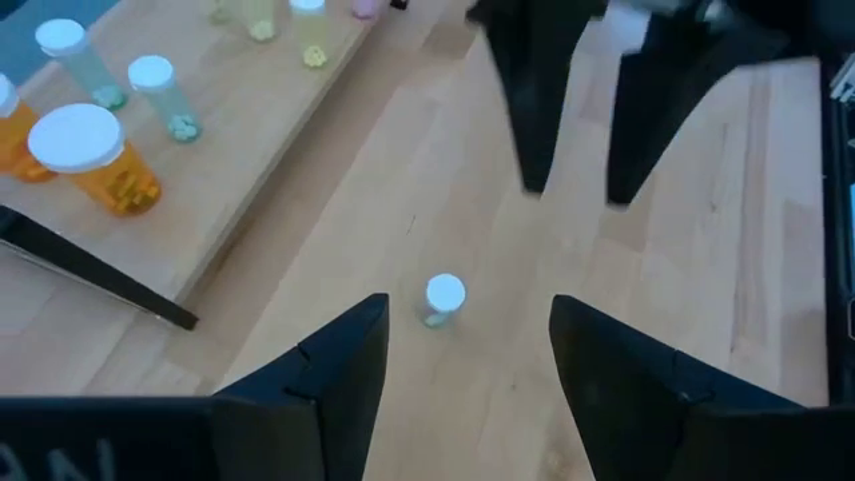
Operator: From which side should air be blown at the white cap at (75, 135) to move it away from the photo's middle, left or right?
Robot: right
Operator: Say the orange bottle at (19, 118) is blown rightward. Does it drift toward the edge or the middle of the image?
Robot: the middle
